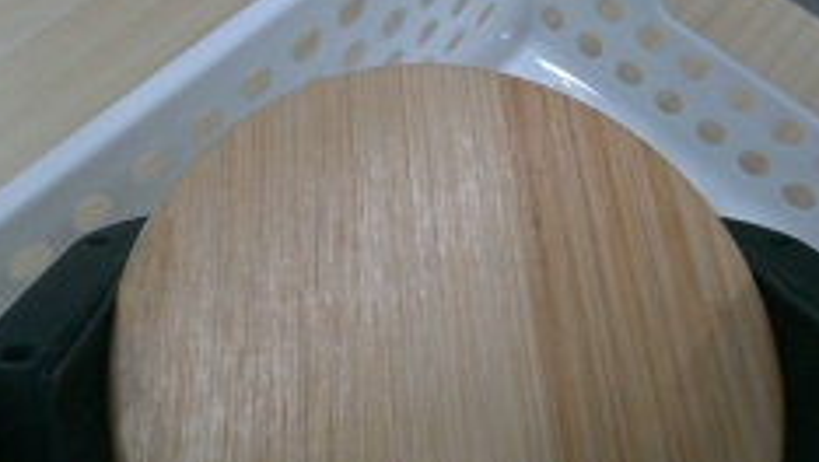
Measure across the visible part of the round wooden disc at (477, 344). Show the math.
Real span ≈ 5.9 cm
Opposite edges: (116, 348), (767, 342)
Apparent span = √((767 - 116)² + (348 - 342)²) = 651 px
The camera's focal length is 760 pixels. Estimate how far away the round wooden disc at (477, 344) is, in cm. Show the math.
Distance from the camera = focal length × real span / apparent span = 760 × 5.9 / 651 = 6.9 cm
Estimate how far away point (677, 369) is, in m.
0.067
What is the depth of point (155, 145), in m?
0.143
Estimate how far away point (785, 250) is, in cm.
8.0
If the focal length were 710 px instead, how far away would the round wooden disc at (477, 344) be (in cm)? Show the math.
Distance from the camera = focal length × real span / apparent span = 710 × 5.9 / 651 = 6.4 cm
